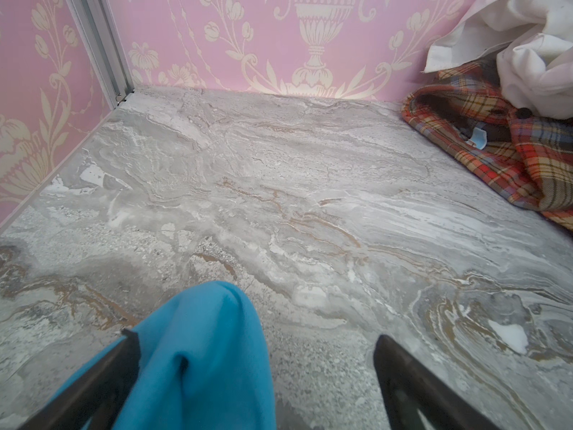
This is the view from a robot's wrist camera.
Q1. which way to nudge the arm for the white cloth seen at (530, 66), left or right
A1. right

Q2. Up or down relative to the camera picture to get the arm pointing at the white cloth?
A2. up

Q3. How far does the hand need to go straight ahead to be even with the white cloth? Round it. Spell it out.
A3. twenty centimetres

